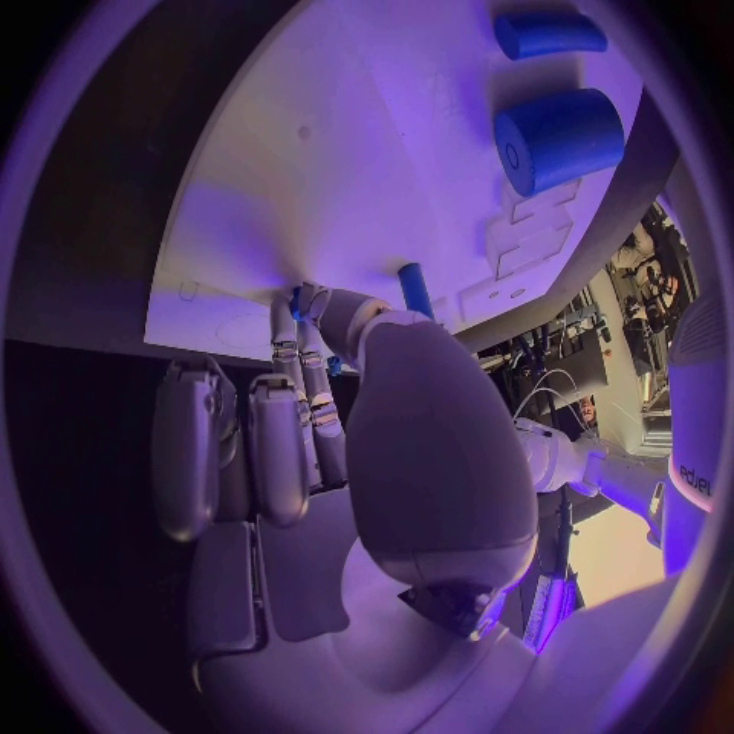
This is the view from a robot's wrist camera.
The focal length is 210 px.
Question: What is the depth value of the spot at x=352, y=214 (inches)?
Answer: 3.9 inches

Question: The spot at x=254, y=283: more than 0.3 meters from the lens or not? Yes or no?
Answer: No

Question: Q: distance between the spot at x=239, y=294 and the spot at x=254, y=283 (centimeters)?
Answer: 1.5 centimeters

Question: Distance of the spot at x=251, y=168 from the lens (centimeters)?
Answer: 6.1 centimeters

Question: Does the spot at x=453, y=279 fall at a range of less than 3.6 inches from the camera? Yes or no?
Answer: No

